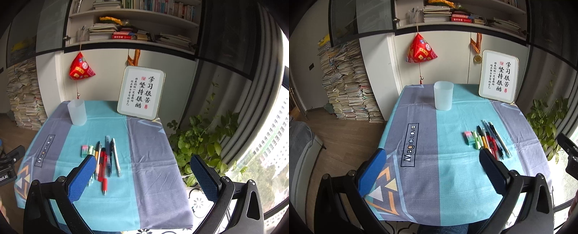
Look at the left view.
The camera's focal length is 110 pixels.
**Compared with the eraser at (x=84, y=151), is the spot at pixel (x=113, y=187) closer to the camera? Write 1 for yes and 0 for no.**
1

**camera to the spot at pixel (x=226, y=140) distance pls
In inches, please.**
about 21.8 in

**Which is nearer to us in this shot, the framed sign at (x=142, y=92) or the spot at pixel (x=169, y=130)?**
the framed sign at (x=142, y=92)

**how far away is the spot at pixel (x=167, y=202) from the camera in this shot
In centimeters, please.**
about 23.6 cm

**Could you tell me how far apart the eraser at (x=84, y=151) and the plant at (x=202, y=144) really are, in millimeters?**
about 614 mm

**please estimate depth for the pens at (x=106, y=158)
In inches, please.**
about 12.5 in

